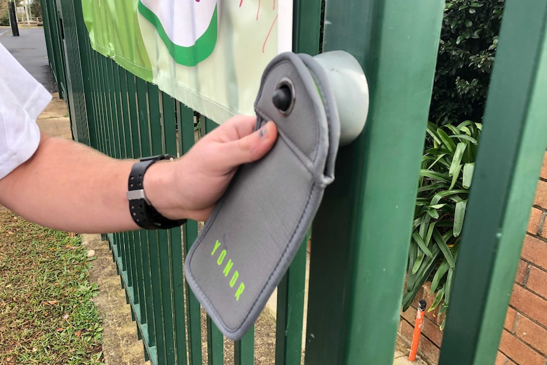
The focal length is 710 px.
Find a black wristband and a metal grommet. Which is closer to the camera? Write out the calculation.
Black wristband: at (141, 199), depth ~ 69.5 cm
Metal grommet: at (284, 96), depth ~ 48.6 cm
Comparison: 48.6 < 69.5
Closer: metal grommet
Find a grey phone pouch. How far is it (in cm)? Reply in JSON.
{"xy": [268, 197], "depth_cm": 50.8}
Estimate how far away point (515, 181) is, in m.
0.466
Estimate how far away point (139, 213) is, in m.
0.700
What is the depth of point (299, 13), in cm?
57.3
